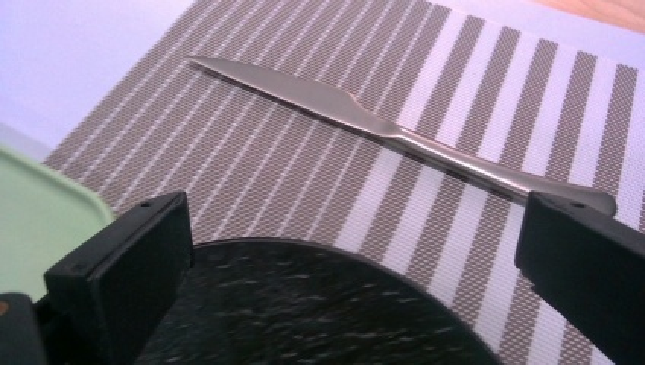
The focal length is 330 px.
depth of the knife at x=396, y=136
It's about 16.8 centimetres away.
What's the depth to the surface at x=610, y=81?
Close to 19.1 centimetres.
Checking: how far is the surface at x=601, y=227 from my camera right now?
Depth: 6.9 centimetres.
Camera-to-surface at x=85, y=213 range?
15.3 centimetres or so.
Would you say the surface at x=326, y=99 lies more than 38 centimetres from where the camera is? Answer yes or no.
no
